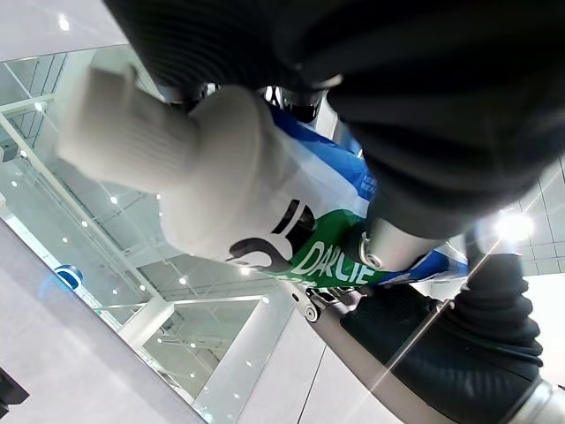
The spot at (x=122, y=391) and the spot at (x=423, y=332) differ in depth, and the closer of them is the spot at (x=423, y=332).
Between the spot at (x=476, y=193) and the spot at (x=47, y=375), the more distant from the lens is the spot at (x=47, y=375).
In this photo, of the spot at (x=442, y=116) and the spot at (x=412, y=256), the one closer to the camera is the spot at (x=442, y=116).
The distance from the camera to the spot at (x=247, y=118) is 7cm.
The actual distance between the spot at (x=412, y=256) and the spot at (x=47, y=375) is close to 53cm.
